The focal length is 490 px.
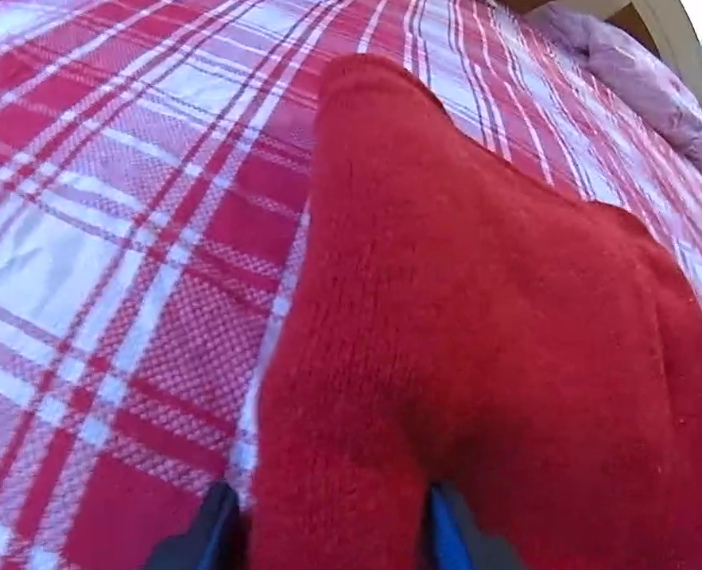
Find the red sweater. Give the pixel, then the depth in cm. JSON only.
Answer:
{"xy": [467, 349], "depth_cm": 11.8}

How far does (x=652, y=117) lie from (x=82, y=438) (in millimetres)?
1425

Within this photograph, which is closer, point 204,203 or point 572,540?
point 572,540

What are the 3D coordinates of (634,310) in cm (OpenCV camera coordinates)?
(11.1, 0.5, 16.8)

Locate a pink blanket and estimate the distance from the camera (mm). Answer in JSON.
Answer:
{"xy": [634, 71], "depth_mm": 1062}

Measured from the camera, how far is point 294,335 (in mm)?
112

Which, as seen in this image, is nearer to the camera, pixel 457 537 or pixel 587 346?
pixel 457 537

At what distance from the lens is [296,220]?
204 millimetres

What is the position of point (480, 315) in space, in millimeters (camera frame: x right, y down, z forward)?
(35, 7, 127)

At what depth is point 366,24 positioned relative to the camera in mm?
469

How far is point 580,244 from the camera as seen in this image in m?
0.18

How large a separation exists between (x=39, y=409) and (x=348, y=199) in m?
0.10

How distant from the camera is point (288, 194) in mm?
215

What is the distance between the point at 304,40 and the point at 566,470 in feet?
1.19

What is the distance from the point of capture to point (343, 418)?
0.323ft

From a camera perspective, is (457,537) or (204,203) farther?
(204,203)

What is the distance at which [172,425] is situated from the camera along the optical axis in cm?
12.2

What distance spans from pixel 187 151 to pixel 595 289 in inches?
7.10

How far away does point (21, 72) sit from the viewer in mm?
206
